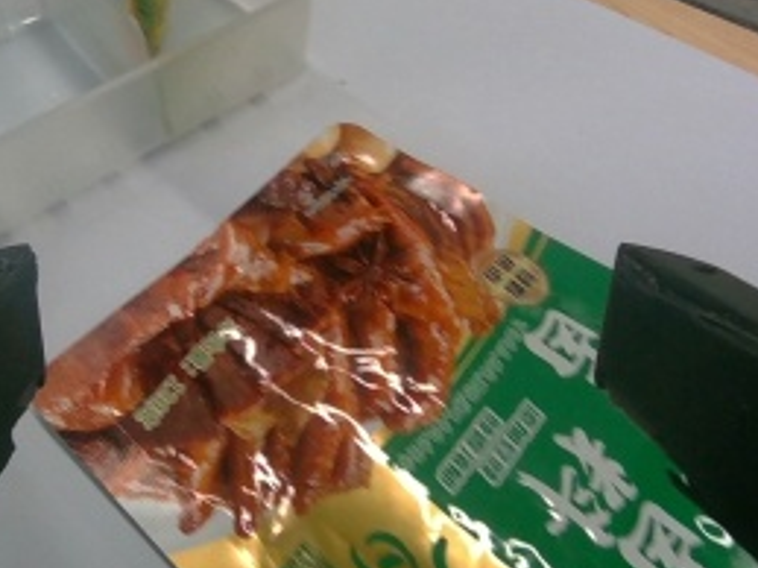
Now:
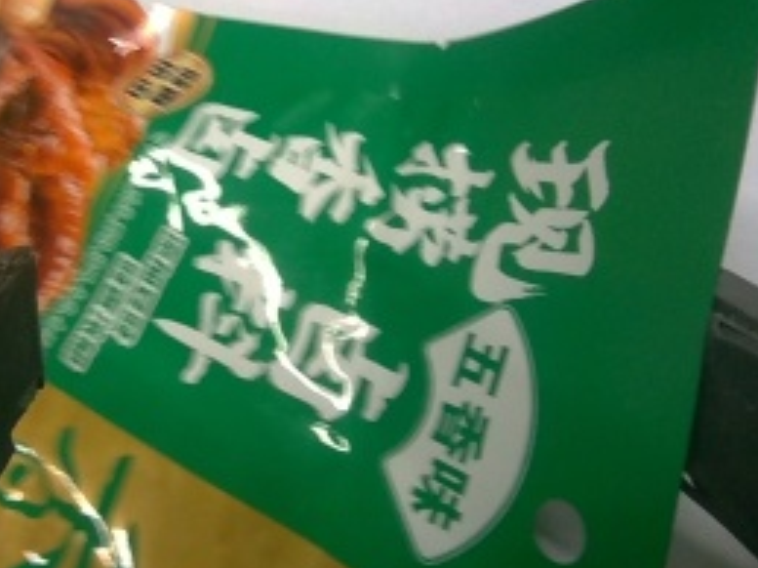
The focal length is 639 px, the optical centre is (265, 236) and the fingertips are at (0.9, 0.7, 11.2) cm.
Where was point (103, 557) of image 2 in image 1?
out of view
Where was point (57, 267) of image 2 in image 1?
[426, 399]
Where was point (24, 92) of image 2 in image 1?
[379, 232]
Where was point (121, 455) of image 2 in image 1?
out of view
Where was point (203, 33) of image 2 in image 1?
[536, 245]
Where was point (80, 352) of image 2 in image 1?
[450, 477]
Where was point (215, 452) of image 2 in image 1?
out of view
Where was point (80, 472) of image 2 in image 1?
out of view
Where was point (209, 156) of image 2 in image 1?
[562, 355]
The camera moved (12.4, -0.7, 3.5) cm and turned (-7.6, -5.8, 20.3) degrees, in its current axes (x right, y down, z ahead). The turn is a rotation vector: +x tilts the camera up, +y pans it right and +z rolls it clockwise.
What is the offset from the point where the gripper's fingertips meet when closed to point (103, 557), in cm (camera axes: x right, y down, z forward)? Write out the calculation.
Match in image 1: out of view, so can't triangulate
Depth ≈ 11.9 cm
Right of the camera = (x - centre x) × depth / focal length = (103 - 265) × 11.9 / 639 = -3.0 cm
Down from the camera = (y - centre y) × depth / focal length = (557 - 236) × 11.9 / 639 = 6.0 cm
From the fingertips = (right, down, depth) - fingertips = (-3.0, 6.0, 11.9) - (0.9, 0.7, 11.2) = (-3.9, 5.3, 0.7) cm
Would the fingertips close on that exact spot? no
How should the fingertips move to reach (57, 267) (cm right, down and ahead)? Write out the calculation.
Match in image 1: (426, 399)
Lens distortion: small
Without the rotation = (426, 399) rotated by (7.6, 5.8, -20.3) degrees = (525, 239)
Shift in x = 525 - 57 = 468 px
Pixels from centre = 525 - 265 = 260 px
Depth = (focal length × move right - pixels from centre × move ahead) / shift = (639 × 12.4 - 260 × 3.5) / 468 = (7923.6 - 910) / 468 = 7013.6 / 468 = 15.0 cm
Right of the camera = (x - centre x) × depth / focal length = (57 - 265) × 15.0 / 639 = -4.9 cm
Down from the camera = (y - centre y) × depth / focal length = (267 - 236) × 15.0 / 639 = 0.7 cm
From the fingertips = (right, down, depth) - fingertips = (-4.9, 0.7, 15.0) - (0.9, 0.7, 11.2) = (-5.8, 0.0, 3.8) cm
Would the fingertips close on that exact spot? no
